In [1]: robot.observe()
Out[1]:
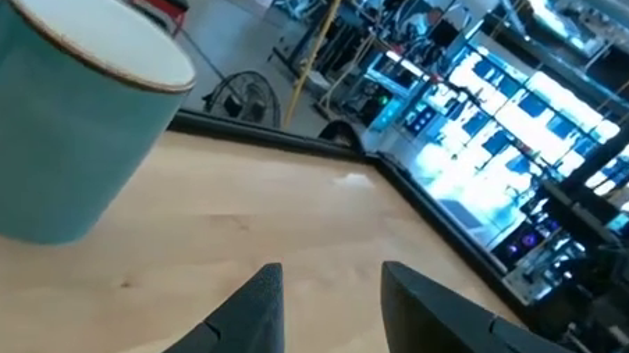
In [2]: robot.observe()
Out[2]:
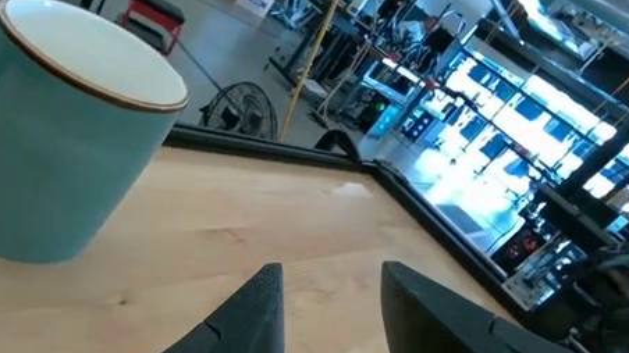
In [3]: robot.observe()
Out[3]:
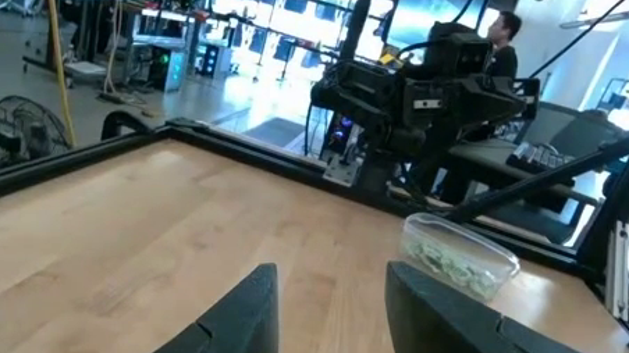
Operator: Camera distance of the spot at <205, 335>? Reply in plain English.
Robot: Its depth is about 2.7 in.
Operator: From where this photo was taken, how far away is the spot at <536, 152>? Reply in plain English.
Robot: Around 50.2 in.
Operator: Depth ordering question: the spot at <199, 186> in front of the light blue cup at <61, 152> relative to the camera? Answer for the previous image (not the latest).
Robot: no
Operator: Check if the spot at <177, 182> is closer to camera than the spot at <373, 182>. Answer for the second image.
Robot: yes
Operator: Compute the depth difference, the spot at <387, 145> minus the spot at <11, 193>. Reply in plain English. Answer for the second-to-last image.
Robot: Depth difference is 148.8 in.
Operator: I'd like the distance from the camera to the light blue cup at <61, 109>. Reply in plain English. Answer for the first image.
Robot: The depth is 7.8 in.
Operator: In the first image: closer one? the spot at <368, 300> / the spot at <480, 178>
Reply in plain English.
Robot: The nearer one is the spot at <368, 300>.
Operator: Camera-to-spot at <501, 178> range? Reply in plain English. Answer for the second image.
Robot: I'd say 161.2 in.
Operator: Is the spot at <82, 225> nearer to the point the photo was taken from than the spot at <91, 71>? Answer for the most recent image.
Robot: yes
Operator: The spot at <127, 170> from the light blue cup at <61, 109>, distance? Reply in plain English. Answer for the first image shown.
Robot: Just about 2.2 in.
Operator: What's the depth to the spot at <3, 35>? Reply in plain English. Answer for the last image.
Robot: About 178.1 in.
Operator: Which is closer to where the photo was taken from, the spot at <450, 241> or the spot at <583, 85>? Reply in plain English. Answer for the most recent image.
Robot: The spot at <450, 241> is closer to the camera.
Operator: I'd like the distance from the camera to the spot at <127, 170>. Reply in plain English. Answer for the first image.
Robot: Estimated at 9.6 in.
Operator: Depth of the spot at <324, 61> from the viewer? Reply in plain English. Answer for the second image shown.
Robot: The spot at <324, 61> sits about 167.7 in away.
